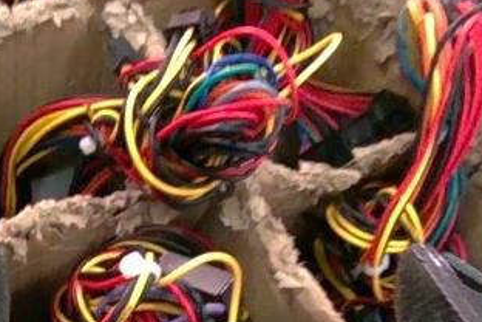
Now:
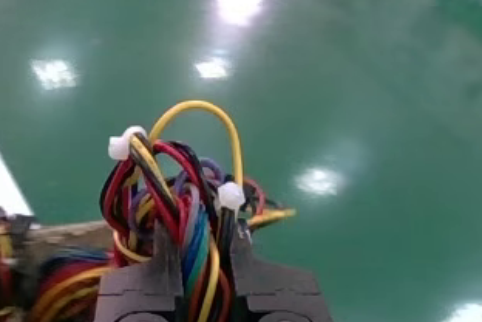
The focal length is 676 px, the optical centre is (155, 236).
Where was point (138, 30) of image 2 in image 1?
out of view
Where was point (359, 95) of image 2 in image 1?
out of view
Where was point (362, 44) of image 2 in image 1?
out of view
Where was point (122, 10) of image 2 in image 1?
out of view
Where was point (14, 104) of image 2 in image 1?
out of view
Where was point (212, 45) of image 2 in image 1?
out of view
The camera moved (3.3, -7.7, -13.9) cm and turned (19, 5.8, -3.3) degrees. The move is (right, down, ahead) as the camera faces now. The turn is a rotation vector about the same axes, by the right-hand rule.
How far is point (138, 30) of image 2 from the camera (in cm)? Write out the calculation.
Same point in image 1: out of view, so can't triangulate
Estimated depth ≈ 263.9 cm
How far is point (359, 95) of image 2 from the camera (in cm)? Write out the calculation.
Same point in image 1: out of view, so can't triangulate
Estimated depth ≈ 284.7 cm
